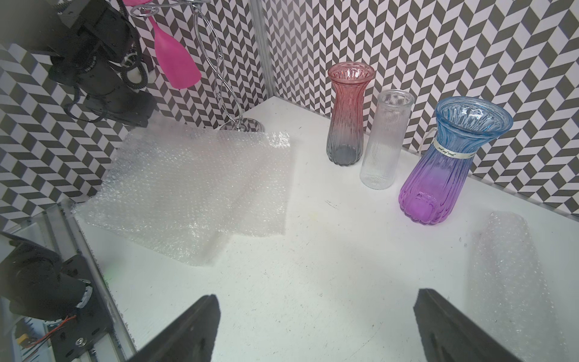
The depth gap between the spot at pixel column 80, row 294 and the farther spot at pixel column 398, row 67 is 17.2 centimetres.
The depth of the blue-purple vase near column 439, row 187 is 35.6 centimetres.
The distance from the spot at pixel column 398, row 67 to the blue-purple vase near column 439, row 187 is 32.6 centimetres.
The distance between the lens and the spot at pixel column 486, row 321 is 30.4 centimetres.
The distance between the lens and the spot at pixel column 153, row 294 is 36.4 centimetres.
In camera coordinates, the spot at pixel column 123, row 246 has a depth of 42.3 centimetres.
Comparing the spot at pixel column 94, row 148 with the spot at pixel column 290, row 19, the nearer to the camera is the spot at pixel column 94, row 148.
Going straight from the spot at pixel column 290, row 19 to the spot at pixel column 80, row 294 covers 80.1 centimetres.
